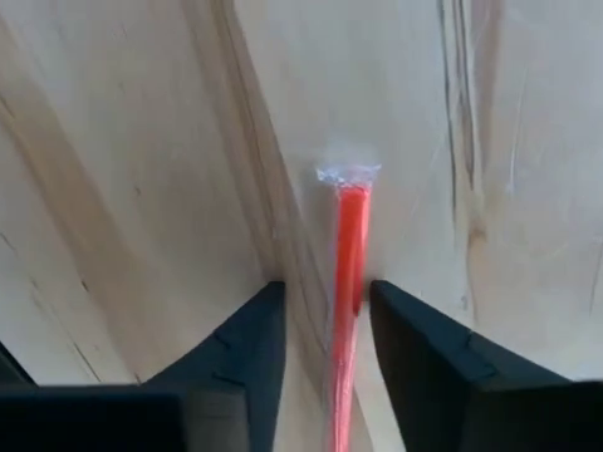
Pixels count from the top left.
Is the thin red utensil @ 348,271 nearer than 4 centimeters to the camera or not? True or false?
False.
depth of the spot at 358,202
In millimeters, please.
93 millimeters.
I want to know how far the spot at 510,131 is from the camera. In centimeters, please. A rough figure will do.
9 centimeters.
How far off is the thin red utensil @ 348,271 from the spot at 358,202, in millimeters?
19 millimeters.
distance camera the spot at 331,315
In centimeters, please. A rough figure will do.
11 centimeters.
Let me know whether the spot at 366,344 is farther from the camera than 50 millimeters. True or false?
True.
